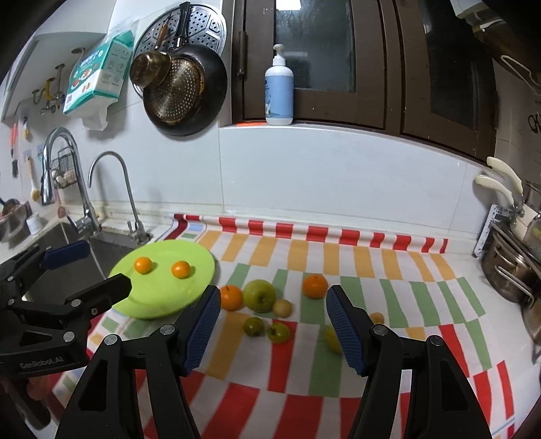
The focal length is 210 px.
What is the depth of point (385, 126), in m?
0.39
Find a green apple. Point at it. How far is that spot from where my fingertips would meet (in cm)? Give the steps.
Where the fingertips would meet: pixel (275, 289), depth ≈ 12.9 cm
Green apple: pixel (259, 295), depth ≈ 27.9 cm
Forward = object depth − fingertip depth = 27.9 − 12.9 = 15.0 cm
Right of the fingertips ≈ -2.0 cm
Down from the fingertips ≈ 5.1 cm
Total distance = √(forward² + right² + down²) = √(15.0² + (-2.0)² + 5.1²) = 16.0 cm
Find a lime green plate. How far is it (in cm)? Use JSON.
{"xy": [149, 297], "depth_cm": 29.6}
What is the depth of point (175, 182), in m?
0.49
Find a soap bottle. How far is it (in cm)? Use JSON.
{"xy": [279, 91], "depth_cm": 34.8}
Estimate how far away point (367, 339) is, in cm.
7.1
